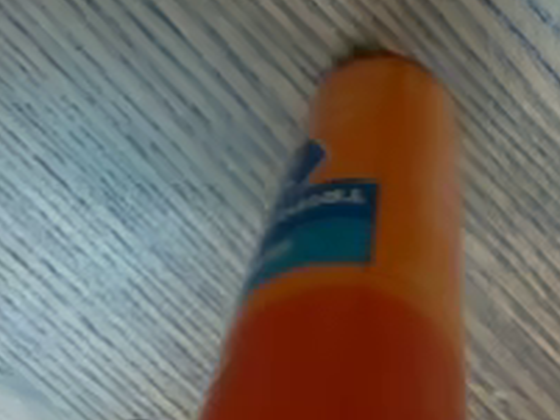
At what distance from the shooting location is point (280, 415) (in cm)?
8.2

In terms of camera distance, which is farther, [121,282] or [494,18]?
[121,282]

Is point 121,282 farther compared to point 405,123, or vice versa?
point 121,282

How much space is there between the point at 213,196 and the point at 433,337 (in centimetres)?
8.5

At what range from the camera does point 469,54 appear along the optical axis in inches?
6.11

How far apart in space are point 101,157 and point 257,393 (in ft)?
0.319

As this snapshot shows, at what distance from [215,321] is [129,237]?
2.5 cm

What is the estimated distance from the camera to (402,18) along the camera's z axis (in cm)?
15.4

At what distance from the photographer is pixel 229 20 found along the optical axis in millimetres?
158

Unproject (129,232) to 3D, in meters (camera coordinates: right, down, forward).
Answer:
(-0.029, 0.004, 0.181)

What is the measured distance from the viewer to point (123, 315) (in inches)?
7.50

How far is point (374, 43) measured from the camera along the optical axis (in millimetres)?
156

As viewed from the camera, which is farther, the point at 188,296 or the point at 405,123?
the point at 188,296

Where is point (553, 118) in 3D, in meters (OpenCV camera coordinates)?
(0.049, -0.016, 0.159)

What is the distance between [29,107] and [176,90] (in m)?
0.029

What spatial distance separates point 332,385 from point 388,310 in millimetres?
14

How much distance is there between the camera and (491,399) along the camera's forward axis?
7.44 inches

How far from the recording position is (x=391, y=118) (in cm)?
13.4

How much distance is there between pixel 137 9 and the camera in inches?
6.26

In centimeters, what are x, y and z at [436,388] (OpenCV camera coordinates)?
(1.5, 1.7, 9.0)

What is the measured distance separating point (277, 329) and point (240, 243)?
86mm
